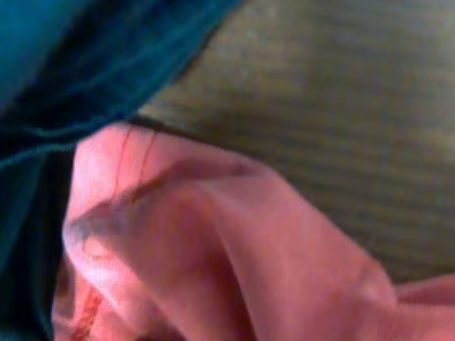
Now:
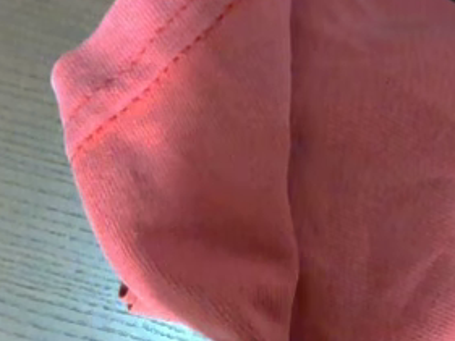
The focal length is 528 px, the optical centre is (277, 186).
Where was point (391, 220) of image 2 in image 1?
out of view
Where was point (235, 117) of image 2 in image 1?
out of view
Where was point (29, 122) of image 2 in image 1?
out of view
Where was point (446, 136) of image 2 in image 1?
out of view
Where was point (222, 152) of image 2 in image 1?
out of view
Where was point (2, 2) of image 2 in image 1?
out of view
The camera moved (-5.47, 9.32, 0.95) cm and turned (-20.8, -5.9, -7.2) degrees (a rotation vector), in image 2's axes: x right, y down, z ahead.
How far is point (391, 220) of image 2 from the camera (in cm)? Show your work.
Same point in image 1: out of view, so can't triangulate
Estimated depth ≈ 16.1 cm
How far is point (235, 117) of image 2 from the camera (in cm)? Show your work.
Same point in image 1: out of view, so can't triangulate
Estimated depth ≈ 14.5 cm
